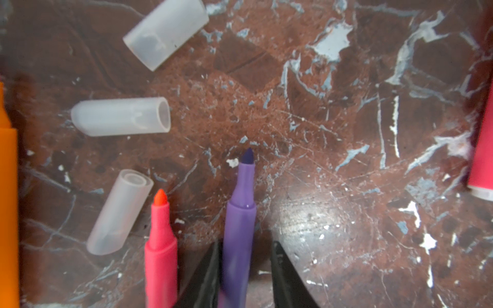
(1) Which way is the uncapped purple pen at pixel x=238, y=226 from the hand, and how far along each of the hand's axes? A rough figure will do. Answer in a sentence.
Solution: Your fingertips get to the uncapped purple pen at pixel x=238, y=226 if you move the hand 0.00 meters to the left, 0.02 meters up and 0.00 meters back.
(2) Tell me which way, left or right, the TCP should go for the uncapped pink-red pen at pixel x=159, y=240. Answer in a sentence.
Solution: In the photo, the uncapped pink-red pen at pixel x=159, y=240 is found to the left of the gripper.
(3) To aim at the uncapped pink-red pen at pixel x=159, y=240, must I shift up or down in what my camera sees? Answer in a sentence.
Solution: Pointing the TCP at the uncapped pink-red pen at pixel x=159, y=240 means moving it in the image up.
